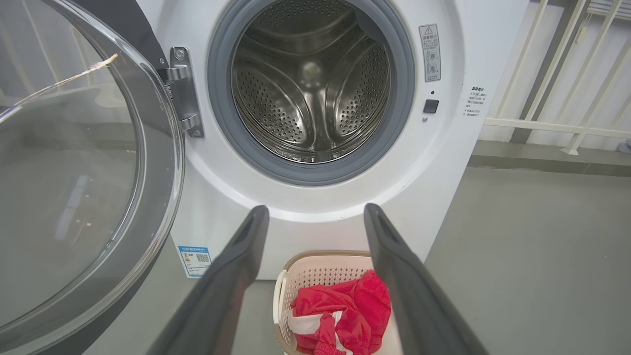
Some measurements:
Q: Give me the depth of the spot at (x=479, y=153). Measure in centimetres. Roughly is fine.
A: 123 centimetres
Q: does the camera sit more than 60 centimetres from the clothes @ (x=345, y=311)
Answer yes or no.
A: no
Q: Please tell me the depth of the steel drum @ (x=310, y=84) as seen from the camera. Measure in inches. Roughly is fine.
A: 27 inches
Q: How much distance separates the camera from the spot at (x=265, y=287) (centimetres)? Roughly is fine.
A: 57 centimetres
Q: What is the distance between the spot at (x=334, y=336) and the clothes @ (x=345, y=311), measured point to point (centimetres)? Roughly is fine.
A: 5 centimetres
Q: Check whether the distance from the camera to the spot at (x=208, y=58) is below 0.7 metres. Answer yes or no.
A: yes
